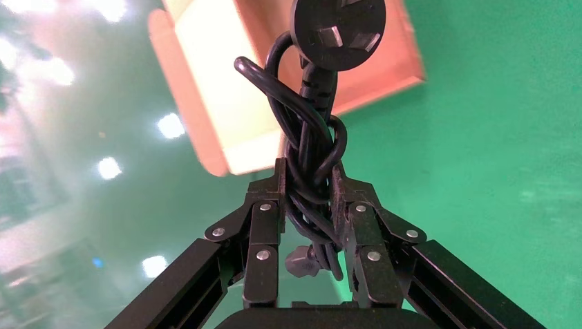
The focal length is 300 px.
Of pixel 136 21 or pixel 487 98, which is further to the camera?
pixel 136 21

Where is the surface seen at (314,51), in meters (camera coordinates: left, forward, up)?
(-0.010, 0.124, 0.046)

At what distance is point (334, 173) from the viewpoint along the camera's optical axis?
0.504ft

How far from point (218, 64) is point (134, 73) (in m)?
0.222

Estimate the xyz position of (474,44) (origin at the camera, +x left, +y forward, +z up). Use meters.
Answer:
(-0.204, 0.333, 0.134)

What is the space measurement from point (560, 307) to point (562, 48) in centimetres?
31.1

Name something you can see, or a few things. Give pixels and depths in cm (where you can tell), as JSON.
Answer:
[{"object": "box", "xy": [226, 116], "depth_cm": 50.0}, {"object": "power cord", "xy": [309, 136]}]

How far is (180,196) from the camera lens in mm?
617

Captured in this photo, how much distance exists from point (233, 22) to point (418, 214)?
366 millimetres

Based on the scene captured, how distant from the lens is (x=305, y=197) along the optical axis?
0.519ft

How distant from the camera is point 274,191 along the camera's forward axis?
0.447ft

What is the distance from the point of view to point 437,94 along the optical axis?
0.361m

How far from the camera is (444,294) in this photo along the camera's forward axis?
9.2 centimetres

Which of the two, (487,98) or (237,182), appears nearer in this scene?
(487,98)

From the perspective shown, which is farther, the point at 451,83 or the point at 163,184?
the point at 163,184

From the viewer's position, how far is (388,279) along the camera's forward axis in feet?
0.281

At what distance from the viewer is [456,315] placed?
88mm

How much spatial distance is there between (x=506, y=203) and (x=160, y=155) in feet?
1.925
